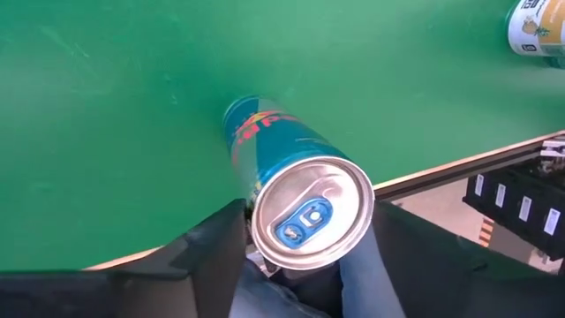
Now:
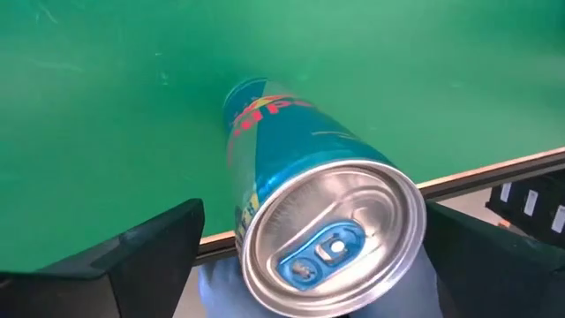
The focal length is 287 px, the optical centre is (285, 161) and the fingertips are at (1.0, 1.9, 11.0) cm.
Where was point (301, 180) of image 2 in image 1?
[288, 171]
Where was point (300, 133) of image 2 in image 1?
[287, 140]
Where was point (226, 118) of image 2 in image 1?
[228, 130]
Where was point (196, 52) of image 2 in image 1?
[200, 77]
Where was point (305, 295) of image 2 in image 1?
[295, 253]
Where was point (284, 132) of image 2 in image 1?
[275, 140]
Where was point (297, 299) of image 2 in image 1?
[289, 256]
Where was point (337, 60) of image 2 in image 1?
[317, 78]
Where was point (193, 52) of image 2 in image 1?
[198, 77]
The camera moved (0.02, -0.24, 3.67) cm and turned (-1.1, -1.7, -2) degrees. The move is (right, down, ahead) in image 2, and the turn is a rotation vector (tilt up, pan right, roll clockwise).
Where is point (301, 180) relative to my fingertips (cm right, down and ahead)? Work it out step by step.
Same point in image 1: (288, 171)
Lens distortion: small, but the point shifts too little to triangulate reliably
Estimated depth ≈ 7.9 cm
Right of the camera = (x - centre x) * depth / focal length = (301 - 285) * 7.9 / 287 = 0.4 cm
Down from the camera = (y - centre y) * depth / focal length = (180 - 161) * 7.9 / 287 = 0.5 cm
From the fingertips = (right, down, depth) - fingertips = (0.4, 0.5, 7.9) - (1.0, 1.9, 11.0) = (-0.6, -1.4, -3.1) cm
Would the fingertips close on that exact spot? no
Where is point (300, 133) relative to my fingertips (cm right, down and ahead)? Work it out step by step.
Same point in image 1: (287, 140)
Lens distortion: small
With the camera's turn undone = (287, 140) rotated by (1.1, 1.7, 2) degrees = (296, 135)
Disparity in x = 296 - 300 = -4 px, too small to triangulate
Estimated depth ≈ 9.2 cm
Right of the camera = (x - centre x) * depth / focal length = (300 - 285) * 9.2 / 287 = 0.5 cm
Down from the camera = (y - centre y) * depth / focal length = (133 - 161) * 9.2 / 287 = -0.9 cm
From the fingertips = (right, down, depth) - fingertips = (0.5, -0.9, 9.2) - (1.0, 1.9, 11.0) = (-0.5, -2.8, -1.8) cm
Would the fingertips close on that exact spot? no
